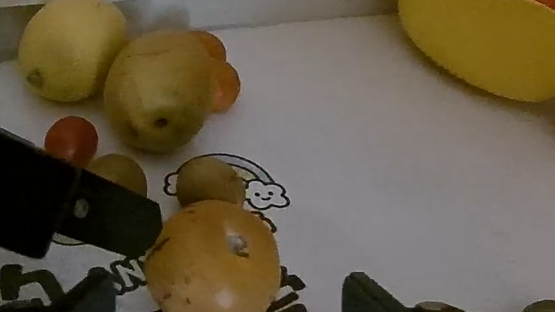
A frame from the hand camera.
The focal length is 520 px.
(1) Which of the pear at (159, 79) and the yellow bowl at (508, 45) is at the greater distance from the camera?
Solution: The yellow bowl is further away.
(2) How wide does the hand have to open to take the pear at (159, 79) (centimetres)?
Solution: Just about 5.0 centimetres.
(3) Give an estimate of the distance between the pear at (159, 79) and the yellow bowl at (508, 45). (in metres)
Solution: roughly 0.253 metres
